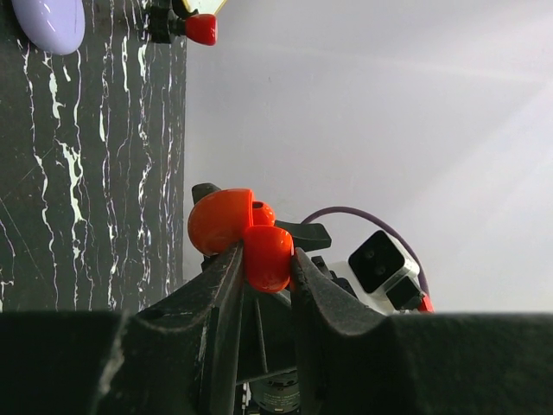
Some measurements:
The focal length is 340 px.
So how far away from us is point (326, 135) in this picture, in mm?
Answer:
680
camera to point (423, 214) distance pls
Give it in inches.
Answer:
28.6
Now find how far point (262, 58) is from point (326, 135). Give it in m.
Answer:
0.192
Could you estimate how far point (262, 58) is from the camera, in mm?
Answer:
641
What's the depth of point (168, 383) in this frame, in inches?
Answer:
2.1
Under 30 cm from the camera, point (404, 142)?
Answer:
no
